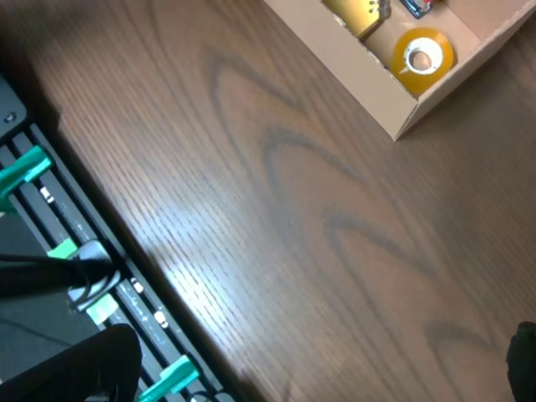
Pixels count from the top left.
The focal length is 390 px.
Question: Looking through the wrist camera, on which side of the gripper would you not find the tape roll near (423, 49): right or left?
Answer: left

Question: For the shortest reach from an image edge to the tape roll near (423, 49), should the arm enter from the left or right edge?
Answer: right

